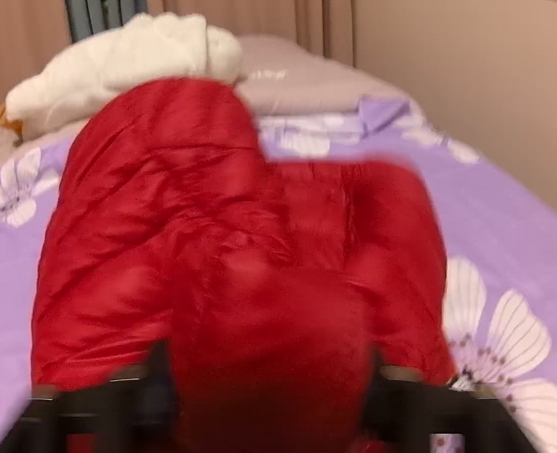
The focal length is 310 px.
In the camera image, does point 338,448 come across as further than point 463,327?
No

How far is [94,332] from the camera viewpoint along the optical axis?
0.11 meters

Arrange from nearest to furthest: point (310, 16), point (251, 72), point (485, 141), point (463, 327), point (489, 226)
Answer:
point (463, 327), point (489, 226), point (251, 72), point (485, 141), point (310, 16)

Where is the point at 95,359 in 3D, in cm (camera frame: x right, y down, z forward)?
(-7.5, 5.4, 10.0)

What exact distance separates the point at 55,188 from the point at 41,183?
0.184ft

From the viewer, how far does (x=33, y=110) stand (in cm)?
47.0

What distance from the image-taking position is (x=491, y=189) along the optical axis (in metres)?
0.35

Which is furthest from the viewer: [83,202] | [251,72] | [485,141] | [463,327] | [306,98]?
[485,141]

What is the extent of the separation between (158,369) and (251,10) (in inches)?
56.10

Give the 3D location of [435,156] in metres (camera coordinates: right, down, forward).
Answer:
(0.248, -0.113, 0.429)

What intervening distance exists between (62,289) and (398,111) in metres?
0.61

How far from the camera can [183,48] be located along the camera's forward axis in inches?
20.02

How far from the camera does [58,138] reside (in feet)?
1.56

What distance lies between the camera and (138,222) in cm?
13.0

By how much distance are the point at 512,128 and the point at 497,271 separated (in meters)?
0.76

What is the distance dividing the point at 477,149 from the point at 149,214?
3.518 ft

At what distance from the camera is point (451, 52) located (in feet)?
2.67

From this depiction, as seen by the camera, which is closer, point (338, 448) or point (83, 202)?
point (338, 448)

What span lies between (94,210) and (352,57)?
1557mm

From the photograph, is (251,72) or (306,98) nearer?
(306,98)

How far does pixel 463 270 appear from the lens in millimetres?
246

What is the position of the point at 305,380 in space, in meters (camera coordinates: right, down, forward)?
(0.007, 0.040, 0.072)

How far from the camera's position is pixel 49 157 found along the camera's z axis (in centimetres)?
45.2
